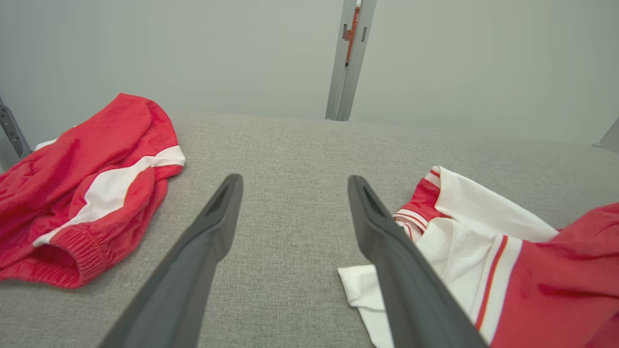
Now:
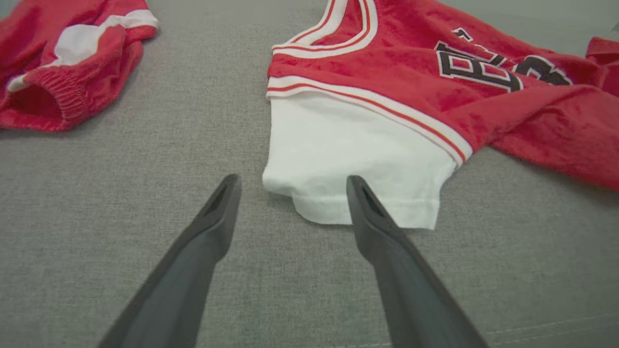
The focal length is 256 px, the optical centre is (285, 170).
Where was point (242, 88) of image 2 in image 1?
[258, 239]
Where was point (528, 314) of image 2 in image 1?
out of view
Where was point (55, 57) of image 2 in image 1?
[84, 202]
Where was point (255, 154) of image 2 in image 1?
[267, 327]
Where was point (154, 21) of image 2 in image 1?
[182, 160]
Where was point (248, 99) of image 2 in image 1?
[263, 254]
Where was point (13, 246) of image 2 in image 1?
out of view
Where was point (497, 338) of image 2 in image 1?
out of view
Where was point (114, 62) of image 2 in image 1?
[139, 213]
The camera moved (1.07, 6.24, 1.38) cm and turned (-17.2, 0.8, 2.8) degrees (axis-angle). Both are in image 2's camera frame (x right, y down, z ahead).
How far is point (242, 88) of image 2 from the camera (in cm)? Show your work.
Same point in image 1: (258, 239)
Lens distortion: small
Corrected for the turn = (258, 239) rotated by (17.2, -0.8, -2.8) degrees = (257, 162)
Parallax in y = 162 - 88 = 74 px
Pixels from centre = 162 - 170 = -8 px
Depth = (focal length · move down - pixels from centre · move ahead) / parallax = (256 · 6.24 - (-8) · 1.38) / 74 = (1597.44 - (-11.04)) / 74 = 1608.48 / 74 = 21.7 cm
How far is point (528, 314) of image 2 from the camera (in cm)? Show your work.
Same point in image 1: out of view, so can't triangulate
Depth by eye ≈ 13.9 cm
